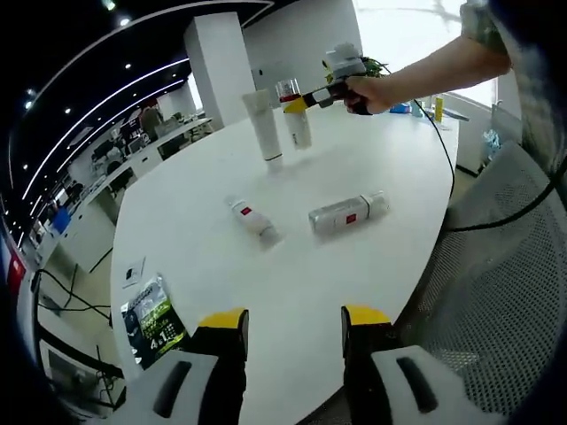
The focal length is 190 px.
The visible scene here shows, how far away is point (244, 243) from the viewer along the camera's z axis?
0.269 m

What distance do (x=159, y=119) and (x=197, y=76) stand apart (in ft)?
3.945

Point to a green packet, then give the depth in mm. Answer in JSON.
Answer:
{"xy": [153, 320], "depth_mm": 186}

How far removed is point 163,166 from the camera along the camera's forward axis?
743 mm

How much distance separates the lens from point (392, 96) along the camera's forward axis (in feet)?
0.863

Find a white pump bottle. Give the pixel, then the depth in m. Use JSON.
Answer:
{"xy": [297, 124], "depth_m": 0.351}

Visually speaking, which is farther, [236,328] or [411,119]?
[411,119]

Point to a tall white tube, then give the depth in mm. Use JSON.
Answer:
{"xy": [264, 127], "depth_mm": 340}

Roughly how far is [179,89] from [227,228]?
6332 millimetres

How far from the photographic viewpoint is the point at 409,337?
5.22 inches

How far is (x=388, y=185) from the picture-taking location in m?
0.307

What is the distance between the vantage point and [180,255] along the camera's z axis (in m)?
0.276

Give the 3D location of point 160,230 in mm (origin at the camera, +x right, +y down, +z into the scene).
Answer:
(-291, 16, 341)

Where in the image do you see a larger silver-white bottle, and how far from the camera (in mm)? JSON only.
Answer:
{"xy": [347, 213], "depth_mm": 243}

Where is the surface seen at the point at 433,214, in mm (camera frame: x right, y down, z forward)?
(227, -14, 236)

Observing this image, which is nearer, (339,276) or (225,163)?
(339,276)

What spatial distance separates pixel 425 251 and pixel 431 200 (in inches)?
4.74

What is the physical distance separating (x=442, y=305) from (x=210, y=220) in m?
0.381

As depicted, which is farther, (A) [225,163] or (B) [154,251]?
(A) [225,163]

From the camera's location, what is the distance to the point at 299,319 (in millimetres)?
177

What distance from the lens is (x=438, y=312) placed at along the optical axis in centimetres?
13.7

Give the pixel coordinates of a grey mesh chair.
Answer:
(496, 266)

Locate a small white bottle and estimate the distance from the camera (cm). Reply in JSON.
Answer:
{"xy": [252, 219], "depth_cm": 26.3}
